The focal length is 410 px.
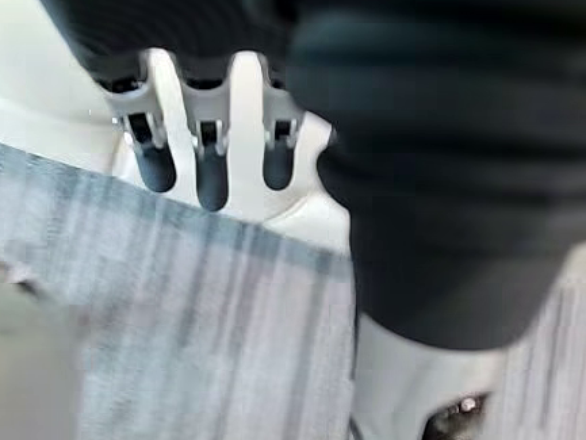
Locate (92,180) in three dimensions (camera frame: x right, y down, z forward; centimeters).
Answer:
(-28.8, -5.7, 58.0)

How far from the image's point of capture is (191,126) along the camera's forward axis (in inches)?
6.50

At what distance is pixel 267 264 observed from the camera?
69.2 centimetres

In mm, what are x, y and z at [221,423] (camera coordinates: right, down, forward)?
(-112, 318, 605)

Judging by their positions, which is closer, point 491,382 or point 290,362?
point 491,382

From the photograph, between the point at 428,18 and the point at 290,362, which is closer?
the point at 428,18

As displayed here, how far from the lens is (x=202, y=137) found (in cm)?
16.6

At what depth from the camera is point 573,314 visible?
1.06 m

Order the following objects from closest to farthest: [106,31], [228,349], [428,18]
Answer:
[428,18] < [106,31] < [228,349]

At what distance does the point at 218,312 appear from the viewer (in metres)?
0.64

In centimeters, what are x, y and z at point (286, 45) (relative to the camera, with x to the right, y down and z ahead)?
(-0.1, -2.7, 6.9)

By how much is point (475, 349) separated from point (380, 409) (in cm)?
2.0

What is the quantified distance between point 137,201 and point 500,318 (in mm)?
606

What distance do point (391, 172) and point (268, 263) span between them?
0.64 meters

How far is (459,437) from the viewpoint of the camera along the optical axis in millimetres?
71

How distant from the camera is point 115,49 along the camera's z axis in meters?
0.08

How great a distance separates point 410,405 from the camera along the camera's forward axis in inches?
2.71

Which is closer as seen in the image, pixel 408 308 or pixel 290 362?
pixel 408 308

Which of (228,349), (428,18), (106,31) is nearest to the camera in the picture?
(428,18)

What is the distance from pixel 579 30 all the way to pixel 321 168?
0.03 meters

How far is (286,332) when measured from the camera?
0.69m

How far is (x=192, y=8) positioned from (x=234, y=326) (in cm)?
61.8
